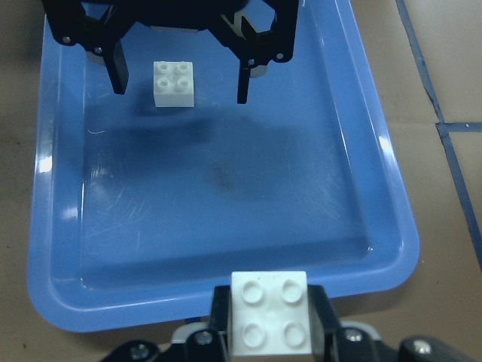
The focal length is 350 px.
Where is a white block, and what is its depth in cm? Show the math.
Location: (173, 75)
Edges: (173, 62), (173, 106)
Size in the image = 106 − 62 = 44 px
True size ≈ 3.6 cm
Distance from the camera = focal length × true size ÷ size in the image = 350 × 3.6 ÷ 44 = 28.6 cm
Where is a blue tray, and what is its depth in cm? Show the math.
Location: (158, 201)
Edges: (35, 182), (391, 146)
Size in the image = √((391 − 35)² + (182 − 146)²) = 358 px
True size ≈ 25.8 cm
Distance from the camera = focal length × true size ÷ size in the image = 350 × 25.8 ÷ 358 = 25.2 cm
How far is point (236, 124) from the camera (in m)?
0.302
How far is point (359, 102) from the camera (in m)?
0.291
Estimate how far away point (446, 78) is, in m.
0.351
